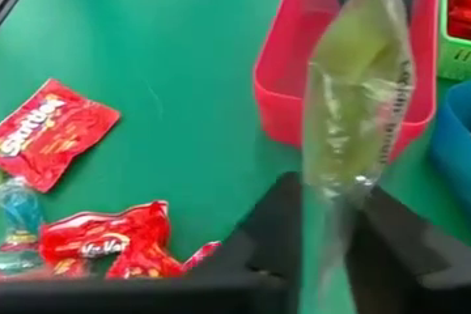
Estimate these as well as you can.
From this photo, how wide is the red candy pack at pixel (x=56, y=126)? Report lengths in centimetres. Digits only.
8.1
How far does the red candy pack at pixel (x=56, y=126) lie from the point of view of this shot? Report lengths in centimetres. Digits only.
33.3
